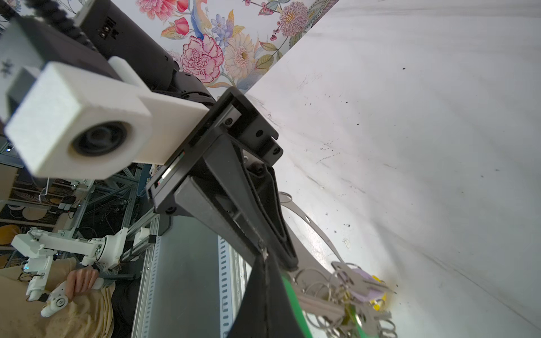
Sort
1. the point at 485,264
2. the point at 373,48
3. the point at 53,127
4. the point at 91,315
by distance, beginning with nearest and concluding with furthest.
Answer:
the point at 53,127 → the point at 485,264 → the point at 373,48 → the point at 91,315

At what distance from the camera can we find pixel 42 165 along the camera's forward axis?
6.7 cm

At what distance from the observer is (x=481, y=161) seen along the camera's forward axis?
0.228 meters

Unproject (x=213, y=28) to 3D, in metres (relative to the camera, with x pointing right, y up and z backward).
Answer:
(-0.147, 0.363, -0.558)

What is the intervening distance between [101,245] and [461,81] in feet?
4.055

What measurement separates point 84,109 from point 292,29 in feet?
2.176

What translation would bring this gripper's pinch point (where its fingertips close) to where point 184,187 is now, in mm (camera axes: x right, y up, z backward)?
(-50, 33, -29)

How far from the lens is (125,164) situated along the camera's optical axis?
9.6 centimetres

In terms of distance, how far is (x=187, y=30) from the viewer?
1.806 feet

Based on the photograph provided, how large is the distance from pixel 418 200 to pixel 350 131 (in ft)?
0.485

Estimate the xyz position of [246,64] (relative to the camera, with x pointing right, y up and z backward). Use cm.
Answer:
(-5.8, 30.7, -65.1)

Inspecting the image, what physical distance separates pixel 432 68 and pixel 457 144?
0.414 ft

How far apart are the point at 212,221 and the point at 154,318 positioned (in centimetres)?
65.5

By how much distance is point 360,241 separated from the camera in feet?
0.921

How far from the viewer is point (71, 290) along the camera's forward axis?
78.0 cm

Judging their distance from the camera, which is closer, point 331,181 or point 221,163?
point 221,163

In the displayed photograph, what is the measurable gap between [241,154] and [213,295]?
17.31 inches

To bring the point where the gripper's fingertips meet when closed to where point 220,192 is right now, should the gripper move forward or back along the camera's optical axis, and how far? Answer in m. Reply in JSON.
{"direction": "forward", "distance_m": 0.044}

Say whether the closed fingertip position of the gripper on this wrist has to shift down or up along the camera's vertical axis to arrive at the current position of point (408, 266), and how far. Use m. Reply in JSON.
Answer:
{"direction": "down", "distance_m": 0.075}

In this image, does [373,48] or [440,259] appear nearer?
[440,259]

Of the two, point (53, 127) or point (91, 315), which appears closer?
point (53, 127)

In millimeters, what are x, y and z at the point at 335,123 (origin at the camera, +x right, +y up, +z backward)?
(145, 67, -379)

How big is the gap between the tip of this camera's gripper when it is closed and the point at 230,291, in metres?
0.385

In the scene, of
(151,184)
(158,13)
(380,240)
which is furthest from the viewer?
(158,13)

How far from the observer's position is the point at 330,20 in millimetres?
497

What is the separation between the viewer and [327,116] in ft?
1.307

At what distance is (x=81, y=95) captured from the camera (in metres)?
0.062
